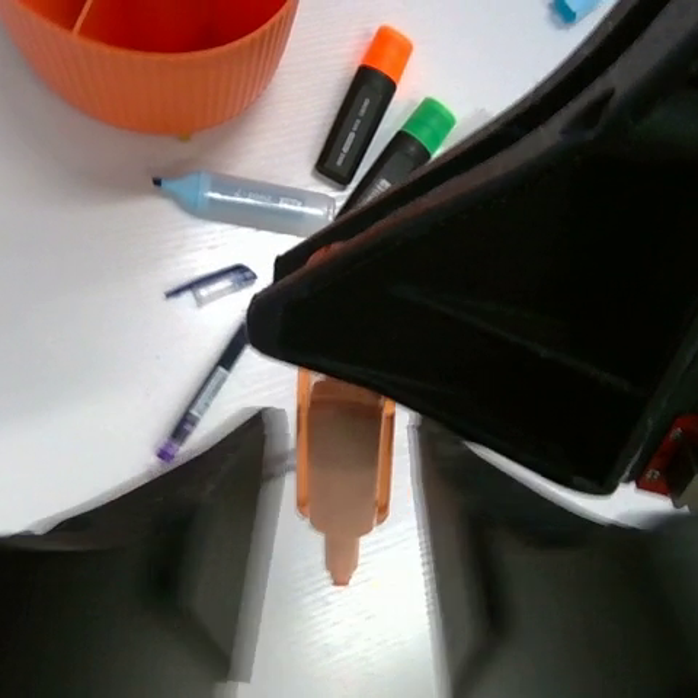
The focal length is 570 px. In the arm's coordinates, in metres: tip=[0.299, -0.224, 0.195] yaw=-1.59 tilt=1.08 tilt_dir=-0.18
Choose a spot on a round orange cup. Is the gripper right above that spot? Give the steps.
Round orange cup: at (149, 66)
Where the gripper would land: (342, 419)
Gap right in the picture ≈ -0.063 m
Gap up in the picture ≈ 0.153 m
Picture right, in the arm's axes = (cos(yaw), sin(yaw)) = (cos(-1.59), sin(-1.59)) = (-0.019, -1.000)
Picture up, in the arm's axes = (-sin(yaw), cos(yaw)) = (1.000, -0.019)
Move = gap right × picture right + gap up × picture up = -0.063 × (-0.019, -1.000) + 0.153 × (1.000, -0.019) = (0.154, 0.060) m
New position = tip + move = (0.299, -0.224) + (0.154, 0.060) = (0.453, -0.164) m
Distance to move = √(0.154² + 0.060²) = 0.165 m
Lined up (within 0.02 m)? 0.165 ≥ 0.02, so no
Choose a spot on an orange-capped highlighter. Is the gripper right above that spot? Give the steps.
Orange-capped highlighter: at (371, 90)
Where the gripper would land: (342, 419)
Gap right in the picture ≈ 0.057 m
Gap up in the picture ≈ 0.209 m
Picture right, in the arm's axes = (cos(yaw), sin(yaw)) = (cos(-1.59), sin(-1.59)) = (-0.019, -1.000)
Picture up, in the arm's axes = (-sin(yaw), cos(yaw)) = (1.000, -0.019)
Move = gap right × picture right + gap up × picture up = 0.057 × (-0.019, -1.000) + 0.209 × (1.000, -0.019) = (0.208, -0.061) m
New position = tip + move = (0.299, -0.224) + (0.208, -0.061) = (0.507, -0.285) m
Distance to move = √(0.208² + (-0.061)²) = 0.217 m
Lined up (within 0.02 m)? 0.217 ≥ 0.02, so no
